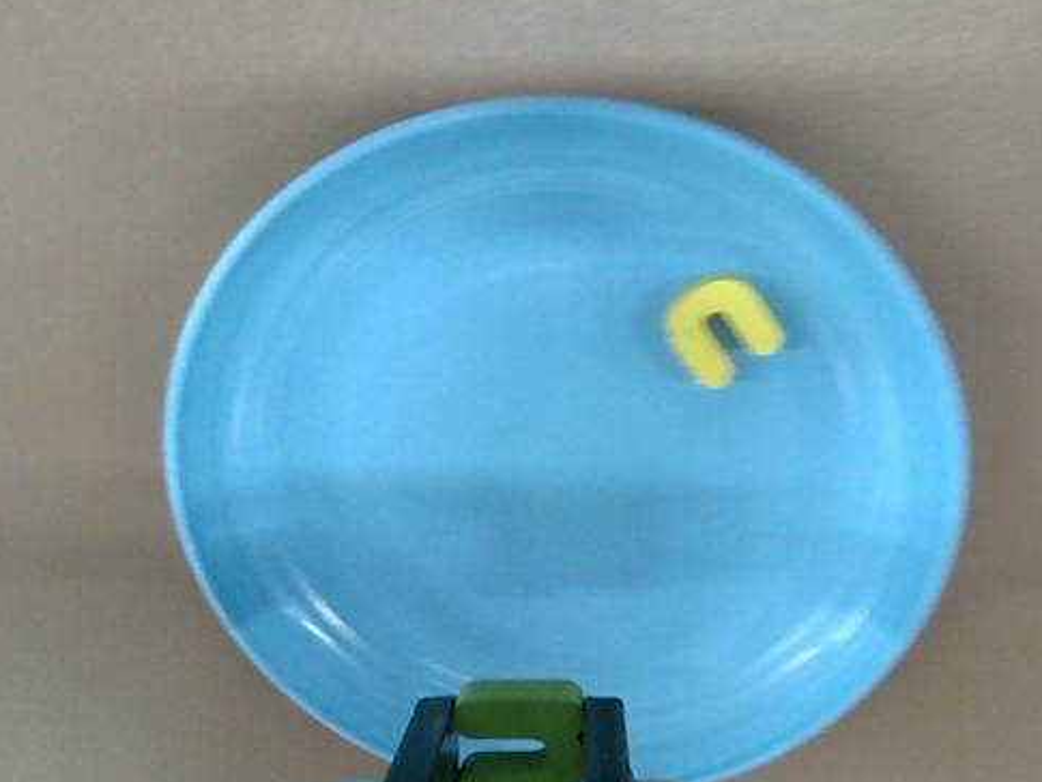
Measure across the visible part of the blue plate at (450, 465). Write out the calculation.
Real size ~ 19.0 cm
Opposite edges: (169, 398), (965, 470)
Size in the image = sqrt((965 - 169)**2 + (470 - 398)**2) = 799 px
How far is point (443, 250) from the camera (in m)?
0.201
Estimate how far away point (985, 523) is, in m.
0.231
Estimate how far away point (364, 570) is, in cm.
23.8
